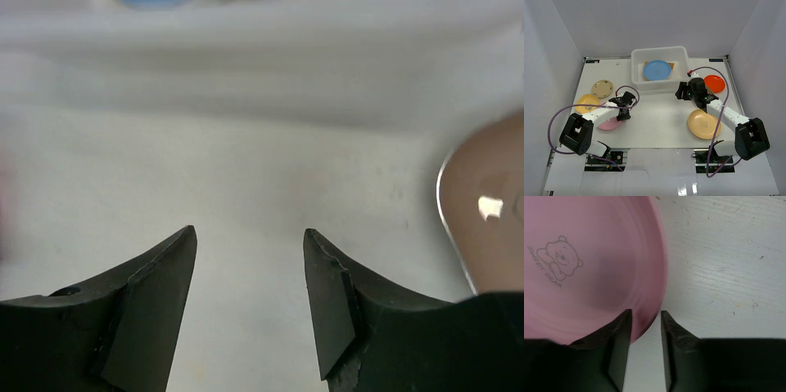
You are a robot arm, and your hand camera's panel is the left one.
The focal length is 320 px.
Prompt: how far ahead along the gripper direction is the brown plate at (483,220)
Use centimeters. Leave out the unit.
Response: 4.5

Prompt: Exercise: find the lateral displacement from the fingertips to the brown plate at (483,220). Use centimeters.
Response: right 15.6

